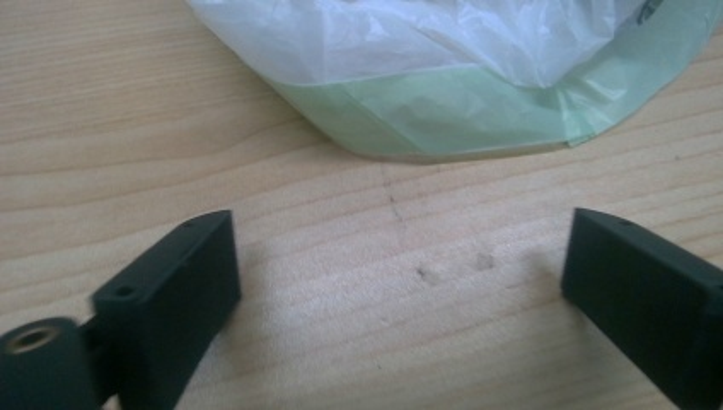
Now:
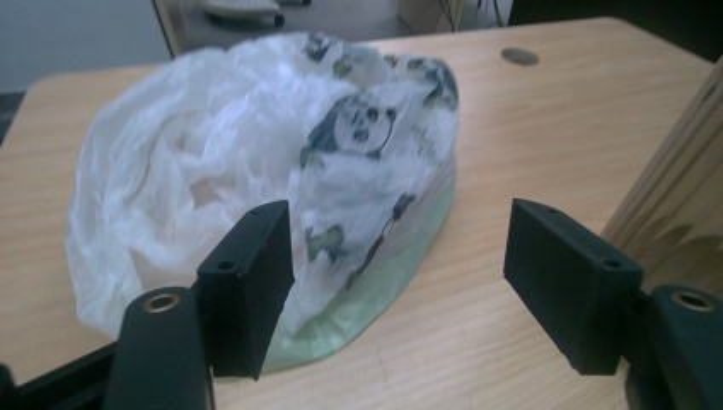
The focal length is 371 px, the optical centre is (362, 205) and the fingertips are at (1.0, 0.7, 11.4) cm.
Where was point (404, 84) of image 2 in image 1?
out of view
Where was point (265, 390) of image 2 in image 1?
[488, 178]
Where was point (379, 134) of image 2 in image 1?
out of view
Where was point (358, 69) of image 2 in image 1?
out of view
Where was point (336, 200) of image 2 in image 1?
out of view
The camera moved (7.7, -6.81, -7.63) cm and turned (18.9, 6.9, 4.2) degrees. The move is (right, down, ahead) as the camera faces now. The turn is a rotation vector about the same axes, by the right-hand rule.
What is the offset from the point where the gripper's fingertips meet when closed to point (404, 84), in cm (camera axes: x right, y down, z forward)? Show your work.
Match in image 1: out of view, so can't triangulate
Depth ≈ 25.5 cm
Right of the camera = (x - centre x) · depth / focal length = (404 - 362) · 25.5 / 371 = 2.9 cm
Down from the camera = (y - centre y) · depth / focal length = (84 - 205) · 25.5 / 371 = -8.3 cm
From the fingertips = (right, down, depth) - fingertips = (2.9, -8.3, 25.5) - (1.0, 0.7, 11.4) = (1.9, -9.0, 14.1) cm
If I closed now, would that point be between the fingertips? no
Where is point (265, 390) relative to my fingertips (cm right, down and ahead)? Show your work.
Match in image 1: (488, 178)
Lens distortion: small
Corrected for the turn = (488, 178) rotated by (-18.9, -6.9, -4.2) degrees = (444, 294)
Shift in x = 444 - 265 = 179 px
Pixels from centre = 444 - 362 = 82 px
Depth = (focal length · move right - pixels from centre · move ahead) / shift = (371 · 7.7 - 82 · (-7.63)) / 179 = (2856.7 - (-625.66)) / 179 = 3482.36 / 179 = 19.5 cm
Right of the camera = (x - centre x) · depth / focal length = (265 - 362) · 19.5 / 371 = -5.1 cm
Down from the camera = (y - centre y) · depth / focal length = (390 - 205) · 19.5 / 371 = 9.7 cm
From the fingertips = (right, down, depth) - fingertips = (-5.1, 9.7, 19.5) - (1.0, 0.7, 11.4) = (-6.1, 9.0, 8.1) cm
If I closed now, would that point be between the fingertips? no
